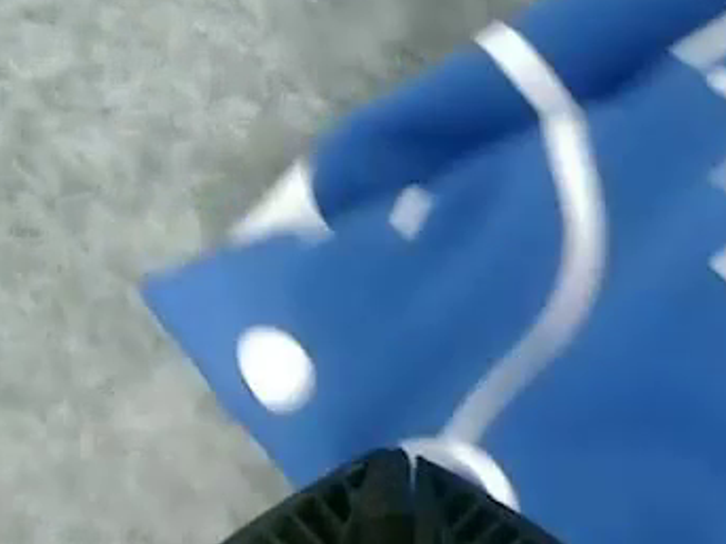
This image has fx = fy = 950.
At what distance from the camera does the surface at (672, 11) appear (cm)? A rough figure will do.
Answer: ~14 centimetres
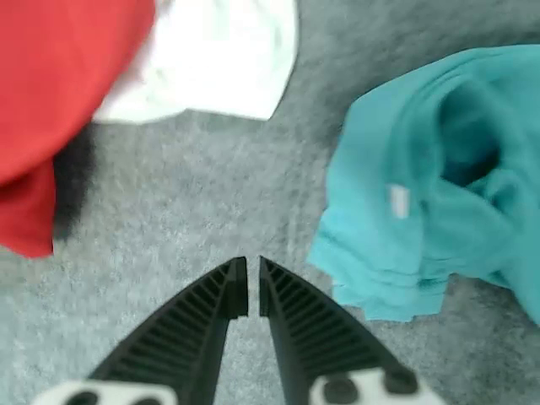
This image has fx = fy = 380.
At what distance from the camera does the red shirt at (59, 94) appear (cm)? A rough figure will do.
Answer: ~19 centimetres
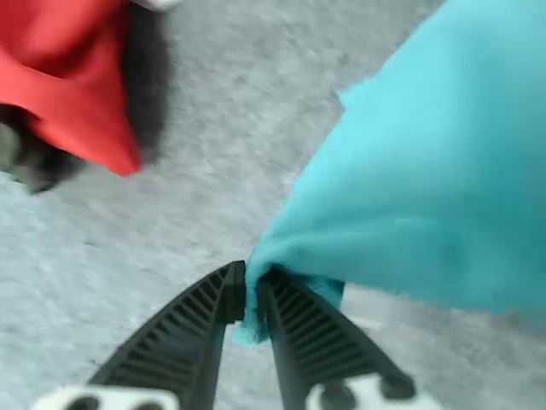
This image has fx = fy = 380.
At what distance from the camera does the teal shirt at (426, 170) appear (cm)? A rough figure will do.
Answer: ~12 centimetres
